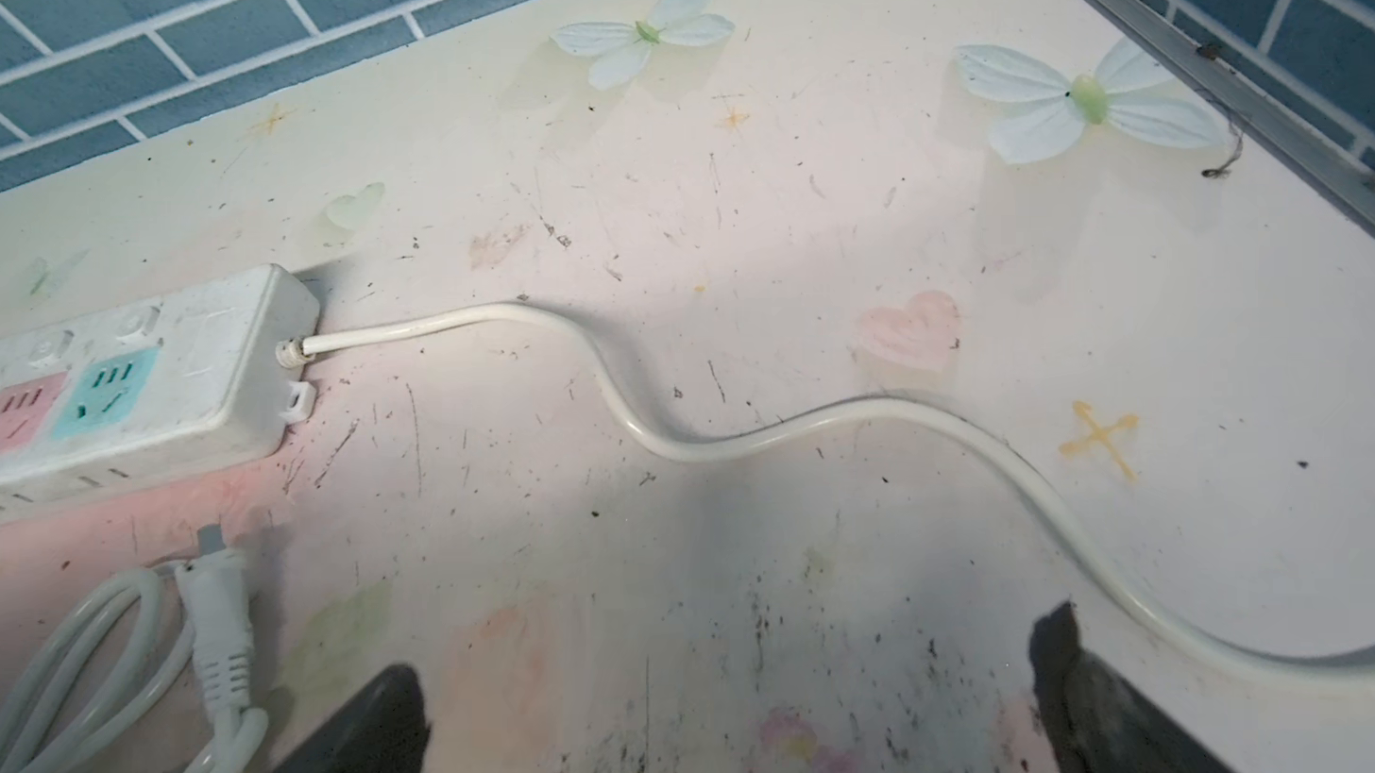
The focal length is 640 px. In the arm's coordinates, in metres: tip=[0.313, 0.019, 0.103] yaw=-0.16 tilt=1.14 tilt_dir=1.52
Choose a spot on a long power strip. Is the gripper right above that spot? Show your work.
Long power strip: pixel (138, 395)
Going straight down, the gripper lands at: (807, 758)
Gap right in the picture ≈ -0.254 m
Gap up in the picture ≈ 0.111 m
Picture right, in the arm's axes = (cos(yaw), sin(yaw)) = (cos(-0.16), sin(-0.16)) = (0.987, -0.159)
Picture up, in the arm's axes = (-sin(yaw), cos(yaw)) = (0.159, 0.987)
Move = gap right × picture right + gap up × picture up = -0.254 × (0.987, -0.159) + 0.111 × (0.159, 0.987) = (-0.233, 0.150) m
Goal = tip + move = (0.313, 0.019) + (-0.233, 0.150) = (0.080, 0.169) m
Length of the move = √((-0.233)² + 0.150²) = 0.277 m
Lined up (within 0.02 m)? 0.277 ≥ 0.02, so no
